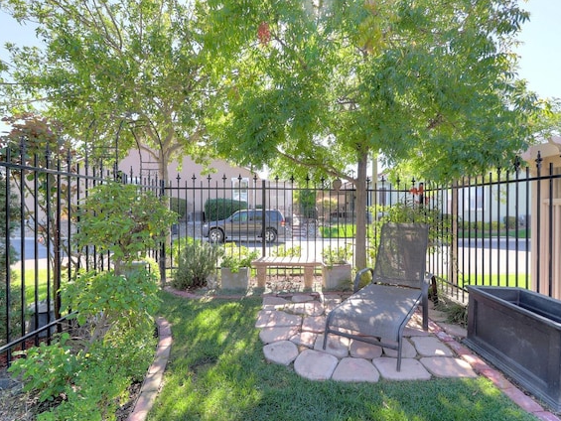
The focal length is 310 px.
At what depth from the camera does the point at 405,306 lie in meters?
3.45

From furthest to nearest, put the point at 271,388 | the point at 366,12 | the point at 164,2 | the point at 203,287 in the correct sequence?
the point at 164,2 → the point at 203,287 → the point at 366,12 → the point at 271,388

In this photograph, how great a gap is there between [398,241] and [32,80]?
320 inches

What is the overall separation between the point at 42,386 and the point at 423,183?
591 cm

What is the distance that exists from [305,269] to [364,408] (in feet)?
11.6

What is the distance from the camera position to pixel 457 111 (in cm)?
421

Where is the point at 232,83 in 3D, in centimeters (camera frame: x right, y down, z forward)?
(-96, -258, 647)

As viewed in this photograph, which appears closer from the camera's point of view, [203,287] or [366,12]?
[366,12]

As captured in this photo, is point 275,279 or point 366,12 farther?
point 275,279

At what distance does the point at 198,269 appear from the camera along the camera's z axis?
230 inches

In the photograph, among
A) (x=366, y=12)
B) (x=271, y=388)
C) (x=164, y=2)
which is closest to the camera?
(x=271, y=388)

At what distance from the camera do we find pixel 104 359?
2.52m

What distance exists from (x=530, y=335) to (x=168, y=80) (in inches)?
286

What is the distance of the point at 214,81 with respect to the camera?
6.29 m

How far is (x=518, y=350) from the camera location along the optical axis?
2.66m

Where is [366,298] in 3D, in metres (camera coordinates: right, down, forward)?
(1.05, 1.06, 3.76)

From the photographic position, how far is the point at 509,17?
4.13 meters

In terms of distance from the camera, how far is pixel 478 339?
3225 mm

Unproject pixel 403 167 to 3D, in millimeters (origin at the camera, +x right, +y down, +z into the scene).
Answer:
(2460, -859, 6168)

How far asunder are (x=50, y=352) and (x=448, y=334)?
390cm

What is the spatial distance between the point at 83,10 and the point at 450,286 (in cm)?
944

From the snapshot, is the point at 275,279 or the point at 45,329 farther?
the point at 275,279

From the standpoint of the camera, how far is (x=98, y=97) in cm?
662
